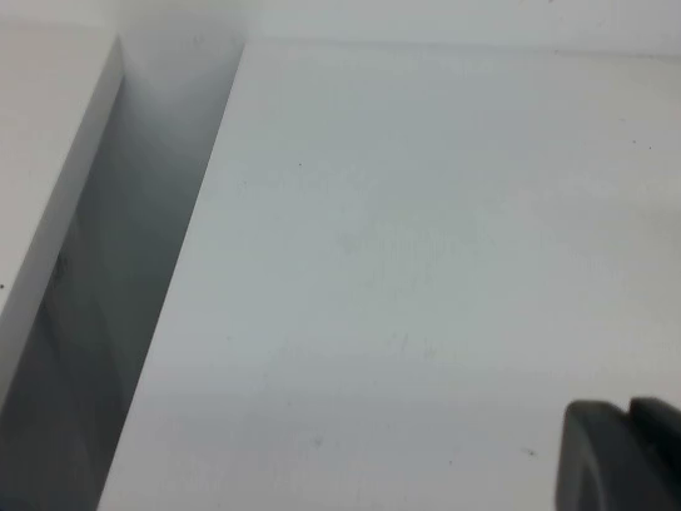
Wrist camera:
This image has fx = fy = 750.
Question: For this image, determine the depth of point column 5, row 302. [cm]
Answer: 34.0cm

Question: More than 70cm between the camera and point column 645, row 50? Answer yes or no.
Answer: no

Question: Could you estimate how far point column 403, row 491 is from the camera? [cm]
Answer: 27.7cm

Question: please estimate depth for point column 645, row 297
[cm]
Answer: 36.6cm

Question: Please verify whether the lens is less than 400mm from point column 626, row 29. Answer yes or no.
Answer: no

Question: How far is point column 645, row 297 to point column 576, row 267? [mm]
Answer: 34mm

